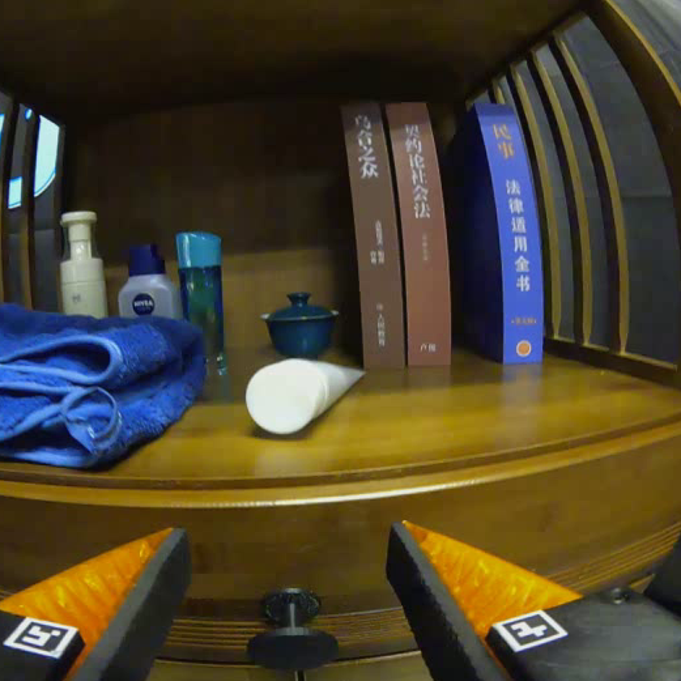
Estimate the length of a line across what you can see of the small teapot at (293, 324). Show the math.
Actual size ≈ 6.4 cm
Edges: (265, 322), (334, 327)
Apparent size = sqrt((334 - 265)^2 + (327 - 322)^2) = 69 px
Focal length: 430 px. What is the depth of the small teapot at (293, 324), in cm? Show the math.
Depth = focal length * actual size / apparent size = 430 * 6.4 / 69 = 39.9 cm
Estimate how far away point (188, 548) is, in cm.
13.6
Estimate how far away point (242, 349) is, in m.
0.483
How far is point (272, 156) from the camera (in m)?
0.460
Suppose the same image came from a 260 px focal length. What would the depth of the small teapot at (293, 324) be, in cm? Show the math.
Depth = focal length * actual size / apparent size = 260 * 6.4 / 69 = 24.1 cm
